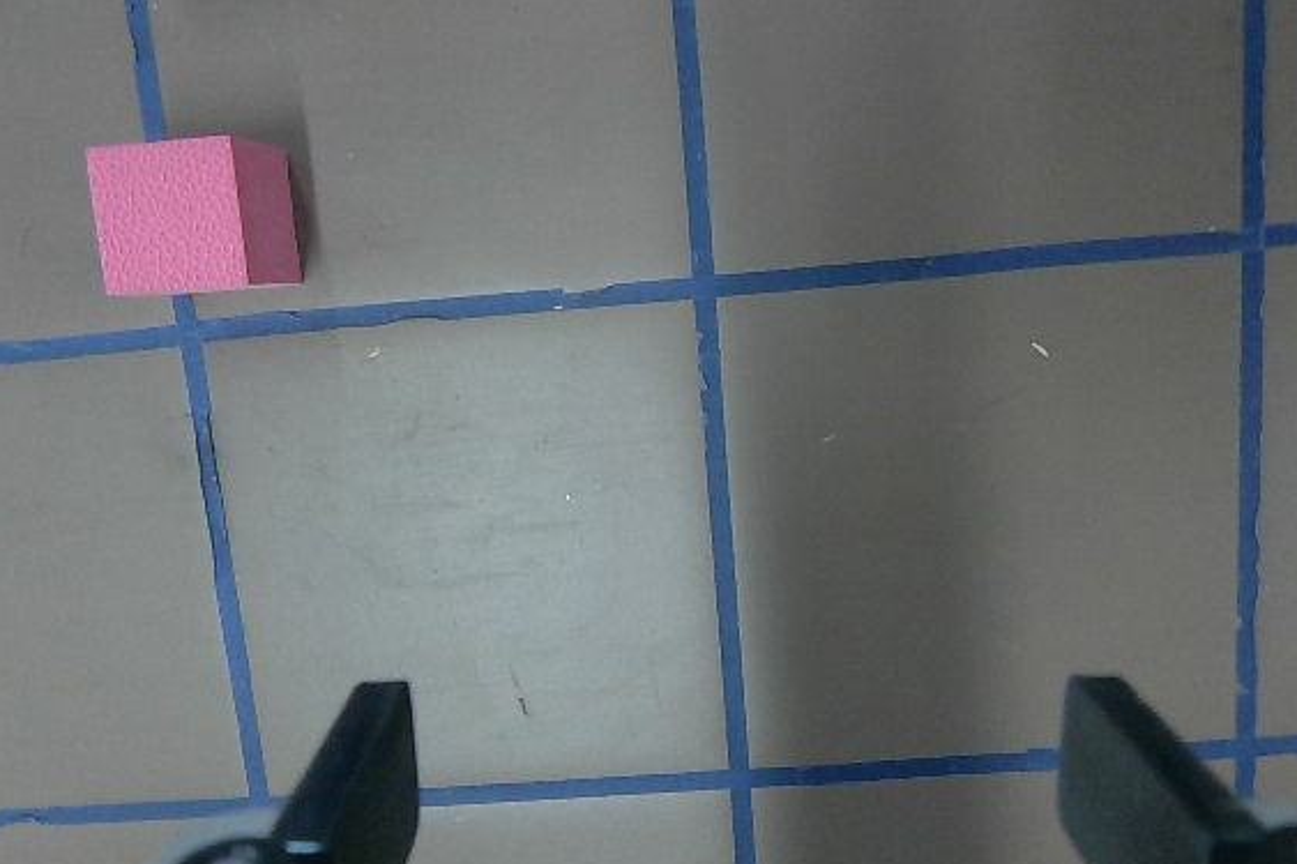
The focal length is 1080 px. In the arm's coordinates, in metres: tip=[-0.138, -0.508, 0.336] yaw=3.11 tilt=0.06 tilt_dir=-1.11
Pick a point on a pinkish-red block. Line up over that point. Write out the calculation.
Pinkish-red block: pixel (192, 213)
Going straight down, the gripper lands at: (723, 406)
Error right in the picture ≈ -0.213 m
Error up in the picture ≈ 0.087 m
Picture right, in the arm's axes = (cos(yaw), sin(yaw)) = (cos(3.11), sin(3.11)) = (-1.000, 0.032)
Picture up, in the arm's axes = (-sin(yaw), cos(yaw)) = (-0.032, -1.000)
Move = error right × picture right + error up × picture up = -0.213 × (-1.000, 0.032) + 0.087 × (-0.032, -1.000) = (0.210, -0.094) m
Goal = tip + move = (-0.138, -0.508) + (0.210, -0.094) = (0.072, -0.602) m
Distance to move = √(0.210² + (-0.094)²) = 0.230 m
Lined up already (within 0.02 m)? 0.230 ≥ 0.02, so no
